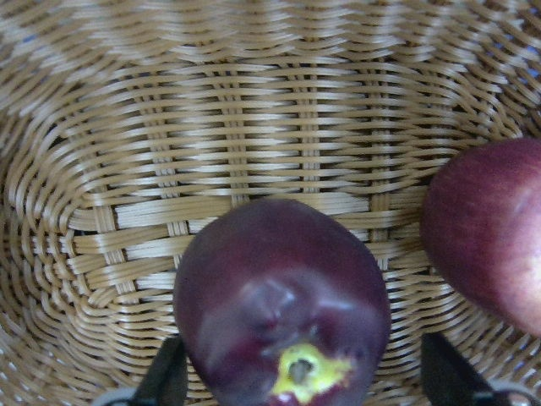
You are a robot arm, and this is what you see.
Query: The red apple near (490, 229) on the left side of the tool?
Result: No.
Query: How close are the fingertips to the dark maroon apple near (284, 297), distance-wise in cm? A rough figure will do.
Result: 6 cm.
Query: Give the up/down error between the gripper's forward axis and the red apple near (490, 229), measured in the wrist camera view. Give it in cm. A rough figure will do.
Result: Up 5 cm.
